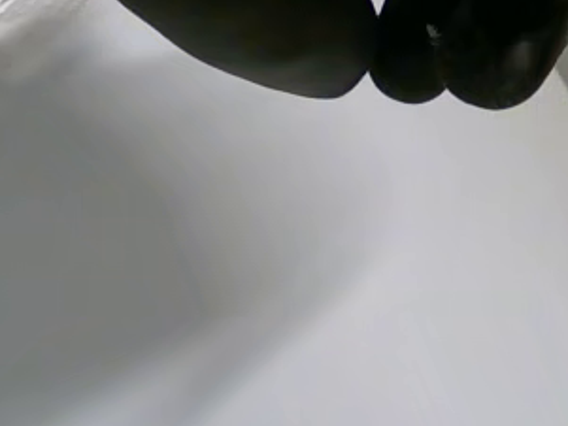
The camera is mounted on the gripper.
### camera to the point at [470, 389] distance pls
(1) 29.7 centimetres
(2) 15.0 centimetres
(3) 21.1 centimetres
1

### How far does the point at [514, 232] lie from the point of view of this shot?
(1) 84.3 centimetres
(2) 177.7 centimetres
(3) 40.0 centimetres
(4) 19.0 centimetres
3

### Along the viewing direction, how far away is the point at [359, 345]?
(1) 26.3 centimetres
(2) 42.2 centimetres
1

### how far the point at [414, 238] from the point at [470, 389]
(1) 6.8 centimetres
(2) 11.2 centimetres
1

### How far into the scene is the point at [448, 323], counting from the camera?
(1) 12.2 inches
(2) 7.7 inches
1

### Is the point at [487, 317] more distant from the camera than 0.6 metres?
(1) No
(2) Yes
1

